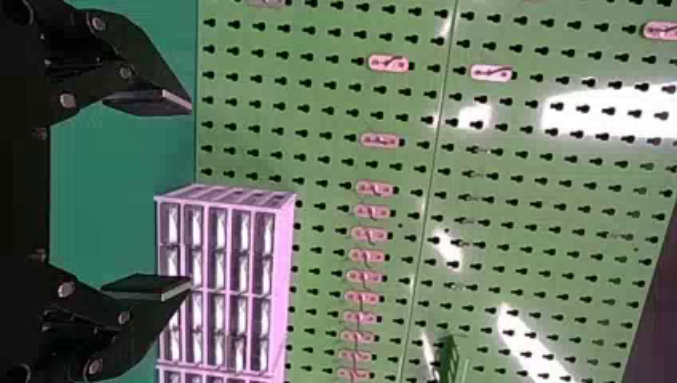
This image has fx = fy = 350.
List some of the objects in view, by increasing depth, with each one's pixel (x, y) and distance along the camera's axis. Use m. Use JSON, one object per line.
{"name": "pink drawer cabinet", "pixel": [235, 243], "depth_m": 0.608}
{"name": "pink pegboard hook", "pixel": [483, 72], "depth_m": 0.666}
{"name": "pink pegboard hook", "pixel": [380, 63], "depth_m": 0.670}
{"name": "green pegboard", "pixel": [511, 163], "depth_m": 0.698}
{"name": "pink pegboard hook", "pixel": [369, 139], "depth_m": 0.705}
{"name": "pink pegboard hook", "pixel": [363, 187], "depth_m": 0.725}
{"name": "pink pegboard hook", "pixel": [368, 211], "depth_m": 0.733}
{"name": "pink pegboard hook", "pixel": [360, 233], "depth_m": 0.745}
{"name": "pink pegboard hook", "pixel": [361, 256], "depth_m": 0.753}
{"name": "pink pegboard hook", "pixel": [368, 276], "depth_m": 0.761}
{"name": "pink pegboard hook", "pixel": [353, 296], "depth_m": 0.771}
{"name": "pink pegboard hook", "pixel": [350, 316], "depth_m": 0.781}
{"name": "pink pegboard hook", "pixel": [364, 337], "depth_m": 0.789}
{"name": "pink pegboard hook", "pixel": [356, 356], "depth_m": 0.800}

